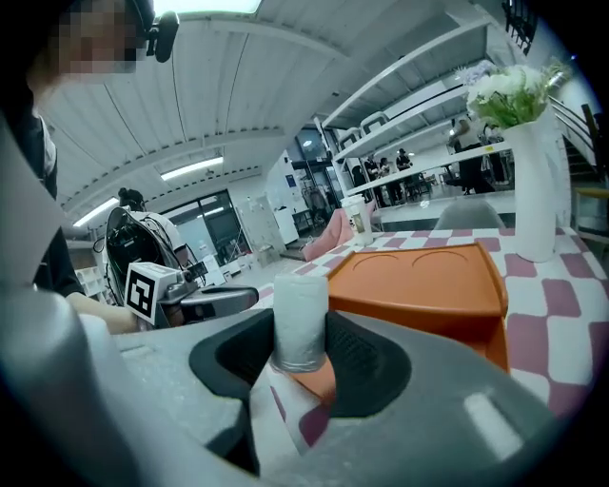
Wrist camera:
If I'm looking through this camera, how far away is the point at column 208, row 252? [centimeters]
352.4 cm.
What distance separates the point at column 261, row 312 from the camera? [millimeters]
91 mm.
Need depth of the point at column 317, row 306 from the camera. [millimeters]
95 mm.
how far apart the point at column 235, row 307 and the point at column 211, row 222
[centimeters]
462.4 cm.
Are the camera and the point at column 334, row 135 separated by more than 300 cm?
Yep.
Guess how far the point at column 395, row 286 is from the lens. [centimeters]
16.6 cm.
